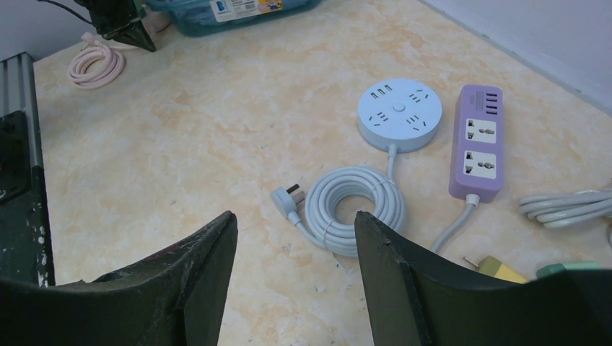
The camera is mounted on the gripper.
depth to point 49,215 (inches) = 17
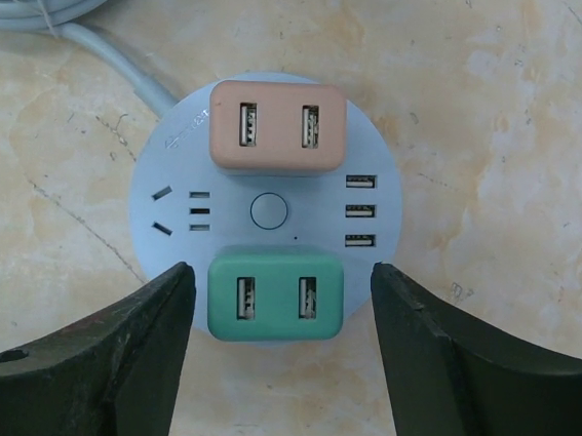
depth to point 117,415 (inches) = 3
